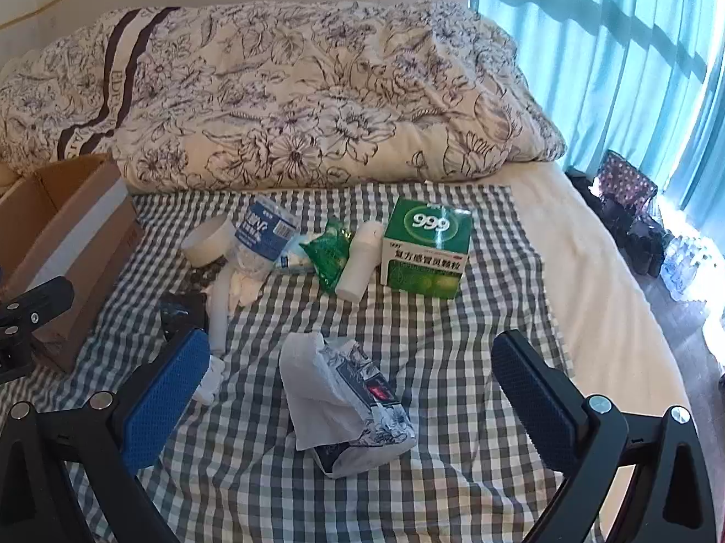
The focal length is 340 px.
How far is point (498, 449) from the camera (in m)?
0.235
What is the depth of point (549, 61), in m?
1.146
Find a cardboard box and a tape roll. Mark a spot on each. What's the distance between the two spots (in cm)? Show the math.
Cardboard box: pixel (427, 237), depth ≈ 34.8 cm
Tape roll: pixel (213, 237), depth ≈ 40.1 cm
Gap in the image plane ≈ 25.2 cm
Depth gap = 40.1 − 34.8 = 5.3 cm
Total distance = √(gap in the image plane² + depth gap²) = √(25.2² + 5.3²) = 25.8 cm
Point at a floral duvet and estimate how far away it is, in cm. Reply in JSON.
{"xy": [246, 96], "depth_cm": 62.3}
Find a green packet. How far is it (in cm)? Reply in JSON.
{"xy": [329, 250], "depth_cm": 40.0}
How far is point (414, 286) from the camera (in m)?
0.379
